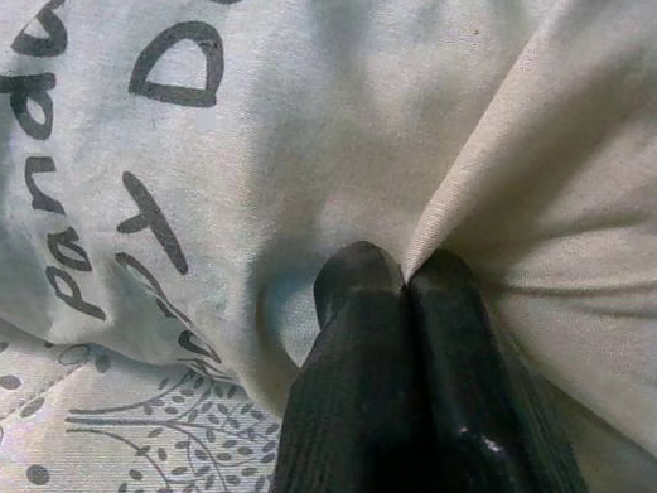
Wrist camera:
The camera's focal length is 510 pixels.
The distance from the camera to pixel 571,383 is 0.094 meters.
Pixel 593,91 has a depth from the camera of 0.071 meters.
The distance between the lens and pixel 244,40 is 0.090 meters.
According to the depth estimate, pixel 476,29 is 0.080 meters from the camera.
